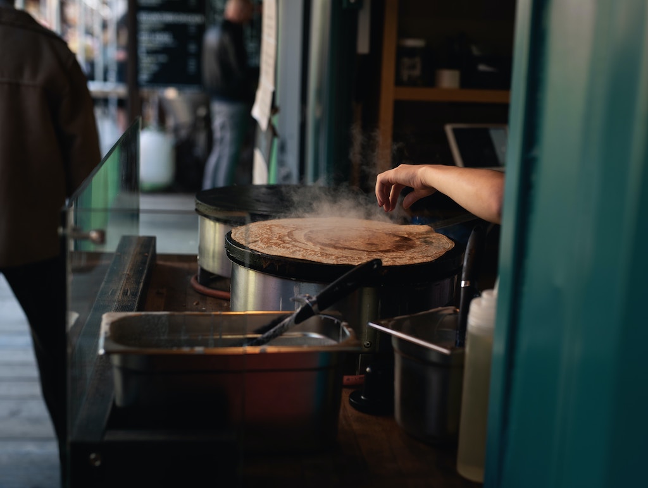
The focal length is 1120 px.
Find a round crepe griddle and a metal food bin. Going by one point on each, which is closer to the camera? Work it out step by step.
Round crepe griddle: pixel (342, 248), depth ≈ 192.0 cm
Metal food bin: pixel (230, 374), depth ≈ 144.9 cm
Compare the depths: 144.9 < 192.0
Answer: metal food bin
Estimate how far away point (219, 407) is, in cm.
145.0
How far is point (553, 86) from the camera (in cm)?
130.3
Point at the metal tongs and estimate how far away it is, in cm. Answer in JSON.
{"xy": [317, 301], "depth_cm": 155.6}
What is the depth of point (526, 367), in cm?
135.6
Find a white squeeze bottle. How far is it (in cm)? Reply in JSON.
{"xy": [476, 385], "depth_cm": 146.3}
